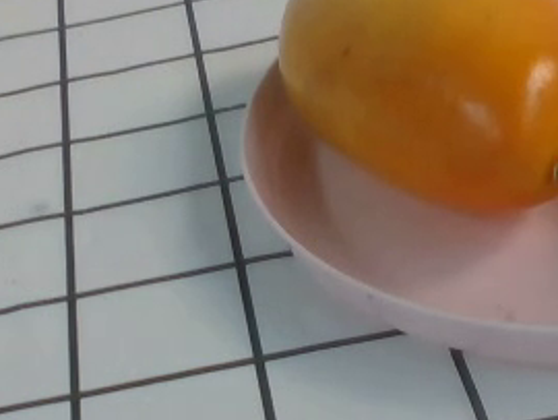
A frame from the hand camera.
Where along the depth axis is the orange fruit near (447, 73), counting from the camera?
0.304 m

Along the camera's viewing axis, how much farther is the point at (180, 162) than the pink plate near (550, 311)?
0.076 m

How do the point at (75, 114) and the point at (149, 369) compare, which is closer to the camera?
the point at (149, 369)

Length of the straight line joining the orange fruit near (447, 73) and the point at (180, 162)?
0.105 m

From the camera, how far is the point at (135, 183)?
0.375 m

